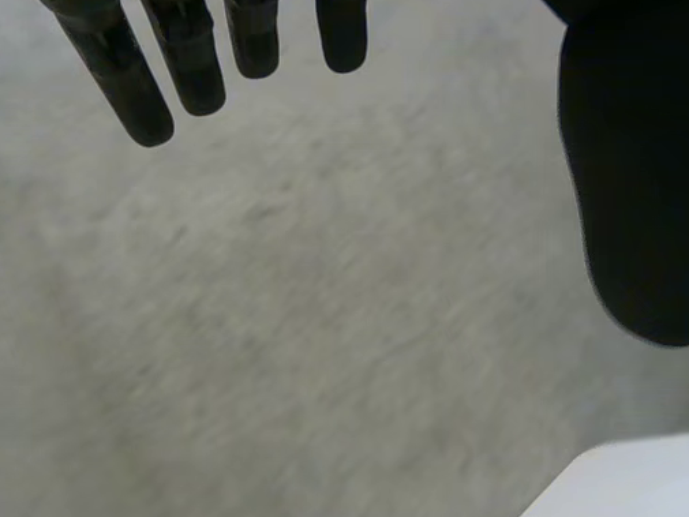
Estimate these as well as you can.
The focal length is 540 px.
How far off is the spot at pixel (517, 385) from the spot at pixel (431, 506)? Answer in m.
0.262 m
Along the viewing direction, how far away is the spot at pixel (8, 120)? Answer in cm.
66.4 cm
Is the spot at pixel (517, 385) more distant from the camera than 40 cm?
Yes
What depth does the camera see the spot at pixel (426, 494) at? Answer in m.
0.730 m
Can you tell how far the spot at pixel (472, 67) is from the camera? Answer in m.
1.160 m
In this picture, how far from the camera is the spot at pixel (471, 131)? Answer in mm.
1073 mm
